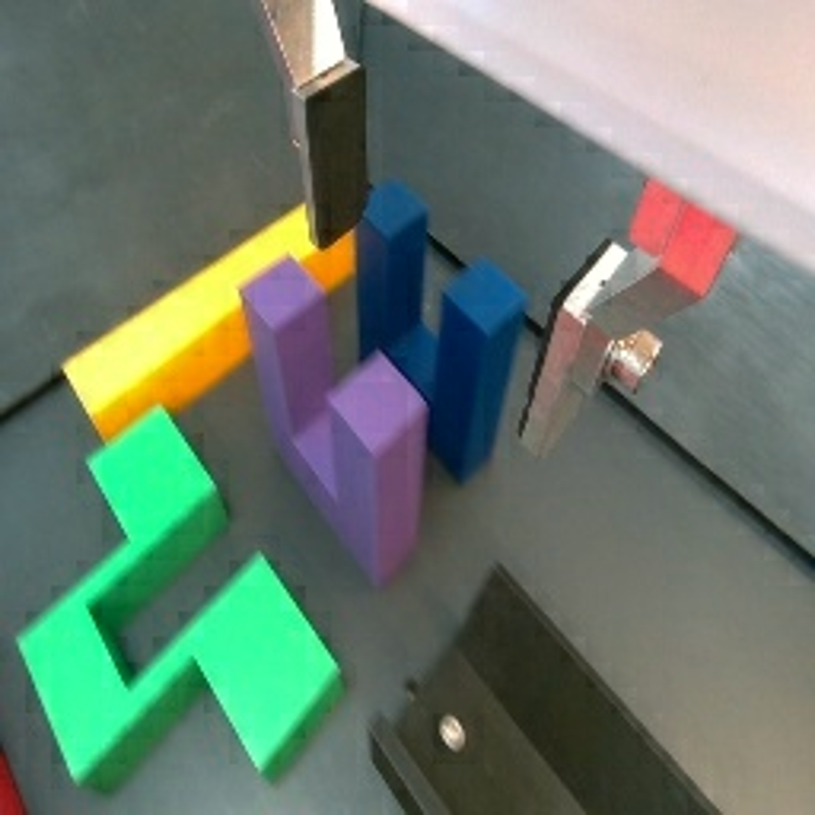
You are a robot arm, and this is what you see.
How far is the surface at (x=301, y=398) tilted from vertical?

Approximately 0 deg.

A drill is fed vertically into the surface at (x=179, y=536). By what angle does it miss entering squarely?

Approximately 88 deg.

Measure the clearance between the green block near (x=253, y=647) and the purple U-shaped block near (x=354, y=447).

Approximately 0.038 meters.

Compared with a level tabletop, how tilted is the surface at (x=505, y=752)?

Approximately 1 deg.

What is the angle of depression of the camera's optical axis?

Approximately 51 deg.

